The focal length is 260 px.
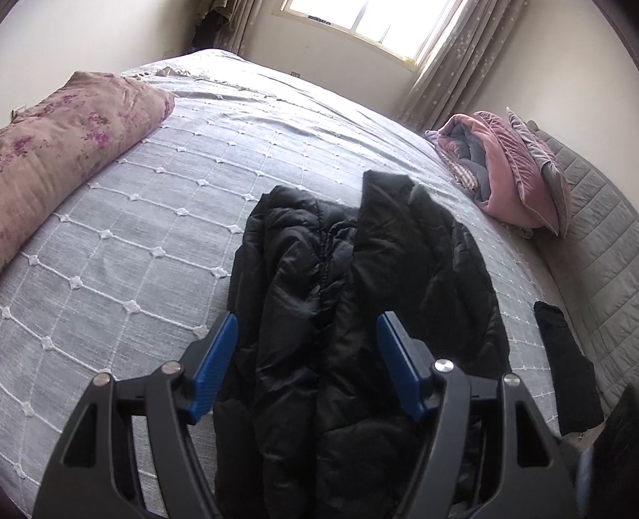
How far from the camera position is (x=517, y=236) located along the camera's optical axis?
1.005m

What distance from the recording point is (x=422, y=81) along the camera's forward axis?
174.6 cm

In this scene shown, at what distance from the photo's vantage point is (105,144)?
0.792 ft

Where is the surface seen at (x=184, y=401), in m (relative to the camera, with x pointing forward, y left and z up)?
(0.061, 0.040, -0.043)

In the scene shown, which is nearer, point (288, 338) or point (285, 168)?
point (288, 338)

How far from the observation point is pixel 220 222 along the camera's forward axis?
0.304 metres

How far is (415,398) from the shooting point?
0.068 m

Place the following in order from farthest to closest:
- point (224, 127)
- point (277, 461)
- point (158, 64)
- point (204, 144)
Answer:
point (158, 64), point (224, 127), point (204, 144), point (277, 461)

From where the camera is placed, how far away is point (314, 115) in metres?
0.749

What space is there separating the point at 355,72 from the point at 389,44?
476 mm

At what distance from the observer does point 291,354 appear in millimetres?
147

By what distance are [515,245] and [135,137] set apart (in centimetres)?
131.8

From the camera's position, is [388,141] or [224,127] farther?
[388,141]

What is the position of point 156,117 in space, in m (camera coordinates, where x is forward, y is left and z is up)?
(0.346, 0.294, 0.259)

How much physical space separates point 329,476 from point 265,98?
88.1 cm

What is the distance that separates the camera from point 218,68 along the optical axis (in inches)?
30.07

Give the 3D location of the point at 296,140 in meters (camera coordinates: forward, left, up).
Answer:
(0.550, 0.051, 0.275)

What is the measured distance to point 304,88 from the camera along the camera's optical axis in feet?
3.281

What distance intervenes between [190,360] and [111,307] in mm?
187

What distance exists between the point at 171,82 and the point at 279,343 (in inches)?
31.25

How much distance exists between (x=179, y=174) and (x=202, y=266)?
173 mm

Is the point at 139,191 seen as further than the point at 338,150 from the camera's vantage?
No

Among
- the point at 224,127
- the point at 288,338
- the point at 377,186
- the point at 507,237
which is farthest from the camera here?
the point at 507,237
